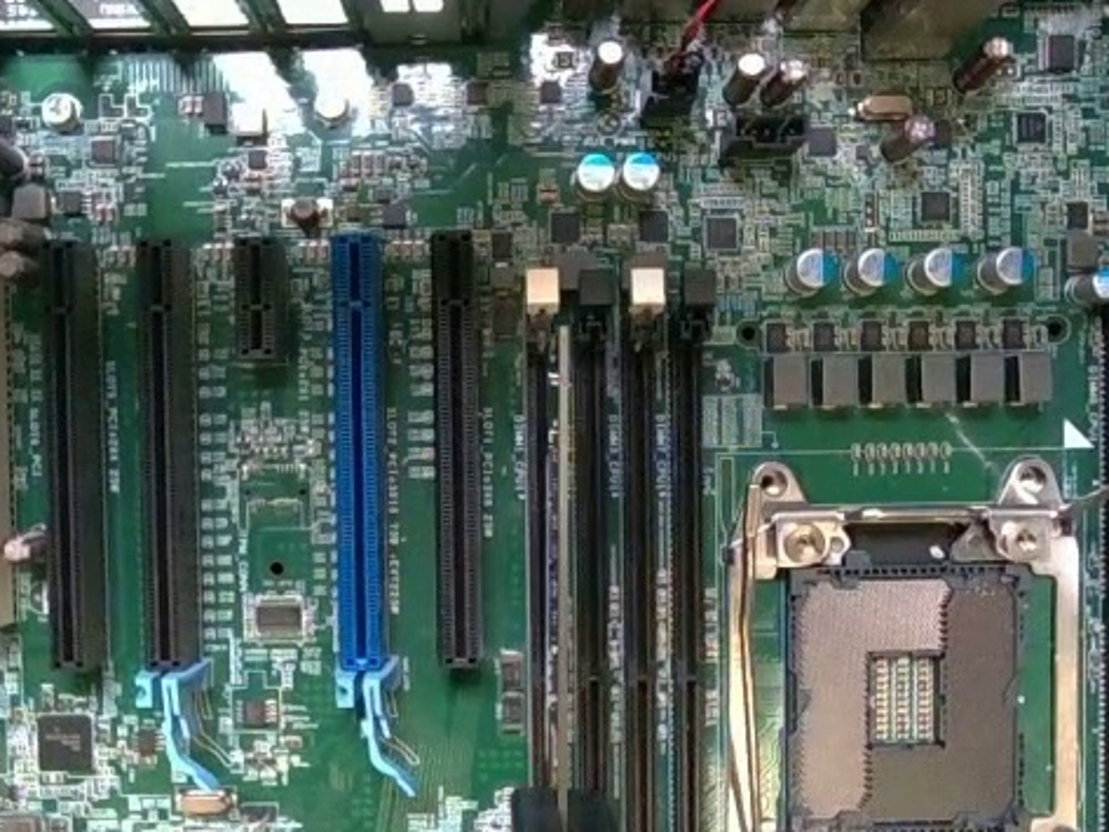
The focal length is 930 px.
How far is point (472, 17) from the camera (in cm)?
18.8
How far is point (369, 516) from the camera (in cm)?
19.1
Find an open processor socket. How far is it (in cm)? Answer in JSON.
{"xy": [910, 699], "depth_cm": 20.0}
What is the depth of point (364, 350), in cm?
19.0
